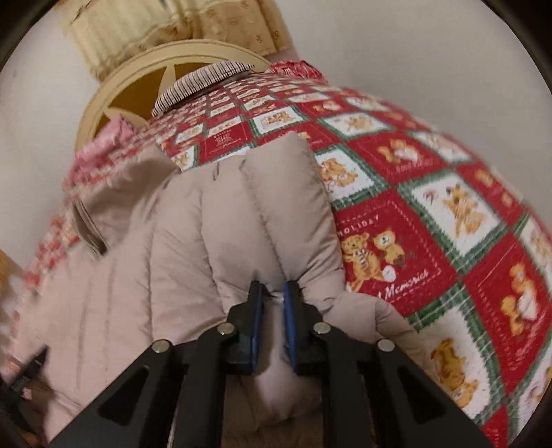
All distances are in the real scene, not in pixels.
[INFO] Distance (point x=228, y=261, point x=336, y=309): 0.065m
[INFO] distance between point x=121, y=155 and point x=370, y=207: 0.931m
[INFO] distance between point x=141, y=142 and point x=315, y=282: 0.857m
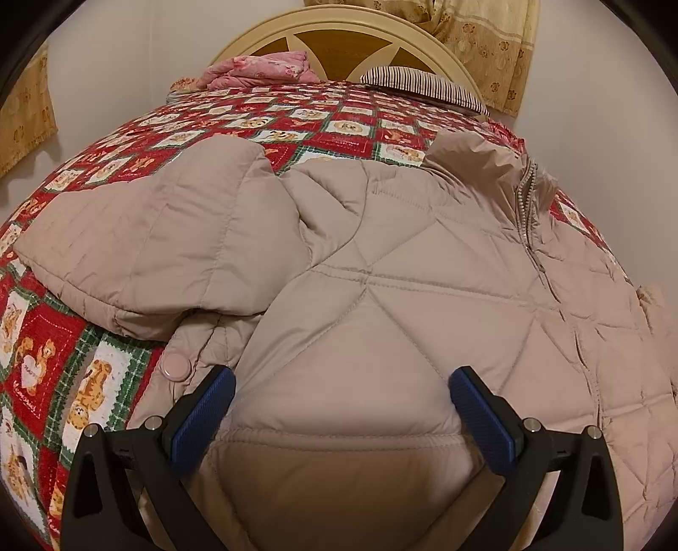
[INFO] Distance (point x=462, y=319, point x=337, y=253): 0.074m
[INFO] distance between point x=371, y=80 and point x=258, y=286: 1.267m
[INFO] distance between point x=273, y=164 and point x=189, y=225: 0.183m
